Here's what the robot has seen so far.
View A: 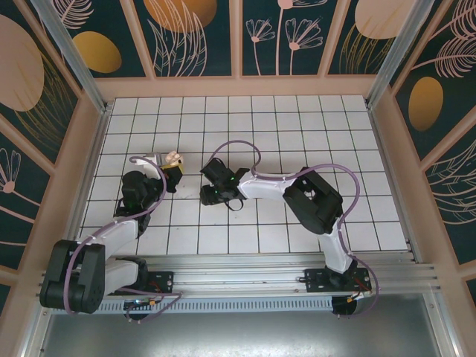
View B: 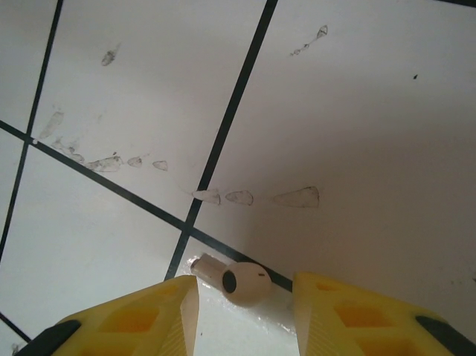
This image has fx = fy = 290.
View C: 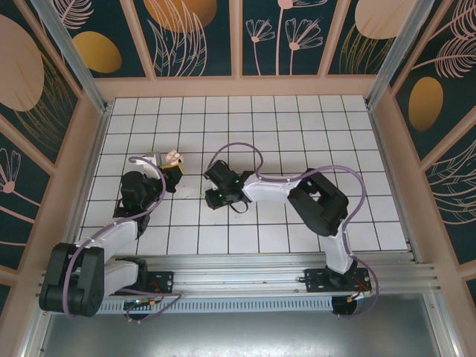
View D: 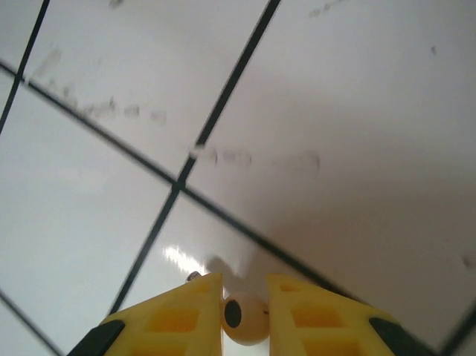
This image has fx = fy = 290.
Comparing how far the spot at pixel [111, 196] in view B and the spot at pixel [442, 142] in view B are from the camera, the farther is the spot at pixel [111, 196] in view B.
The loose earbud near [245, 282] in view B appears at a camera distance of 3.7 in.
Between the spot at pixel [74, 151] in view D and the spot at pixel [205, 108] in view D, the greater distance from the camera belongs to the spot at pixel [74, 151] in view D.
